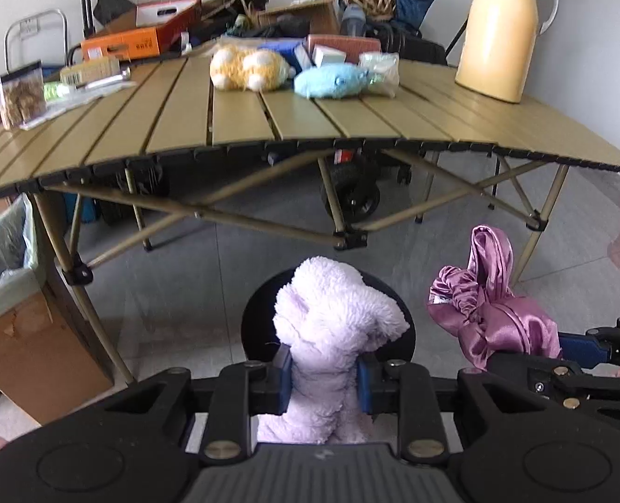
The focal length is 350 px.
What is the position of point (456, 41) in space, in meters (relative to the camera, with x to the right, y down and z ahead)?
(0.573, -0.853, 1.121)

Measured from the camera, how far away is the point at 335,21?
0.826 metres

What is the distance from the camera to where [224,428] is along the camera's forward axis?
0.066 meters

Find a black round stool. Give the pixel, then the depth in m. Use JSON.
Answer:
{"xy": [258, 319], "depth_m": 0.457}

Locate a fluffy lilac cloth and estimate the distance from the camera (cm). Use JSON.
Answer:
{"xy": [335, 319], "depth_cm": 12.0}

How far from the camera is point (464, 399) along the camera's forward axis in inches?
3.19

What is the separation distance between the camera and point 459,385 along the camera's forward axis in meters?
0.088

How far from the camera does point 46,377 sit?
18.04 inches

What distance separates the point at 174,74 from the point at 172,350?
0.545 metres

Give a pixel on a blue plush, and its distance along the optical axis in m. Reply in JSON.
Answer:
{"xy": [328, 82], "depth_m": 0.369}

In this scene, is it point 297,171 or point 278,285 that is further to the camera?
point 297,171

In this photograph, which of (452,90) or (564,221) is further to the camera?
(564,221)

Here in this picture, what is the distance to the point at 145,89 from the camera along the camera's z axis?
448mm

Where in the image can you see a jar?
[20,96]

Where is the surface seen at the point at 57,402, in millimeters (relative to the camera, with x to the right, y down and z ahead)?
(-497, 287, 498)

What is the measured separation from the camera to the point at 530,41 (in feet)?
1.539

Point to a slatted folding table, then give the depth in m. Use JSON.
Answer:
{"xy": [281, 124], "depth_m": 0.320}

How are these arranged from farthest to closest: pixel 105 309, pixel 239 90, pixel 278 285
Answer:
pixel 105 309
pixel 278 285
pixel 239 90

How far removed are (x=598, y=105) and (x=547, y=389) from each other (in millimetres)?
2657

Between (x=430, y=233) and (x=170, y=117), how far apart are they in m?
0.879

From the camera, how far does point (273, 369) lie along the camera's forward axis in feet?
0.341

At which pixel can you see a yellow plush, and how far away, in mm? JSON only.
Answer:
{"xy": [247, 68], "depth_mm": 385}

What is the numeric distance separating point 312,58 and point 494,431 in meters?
0.462
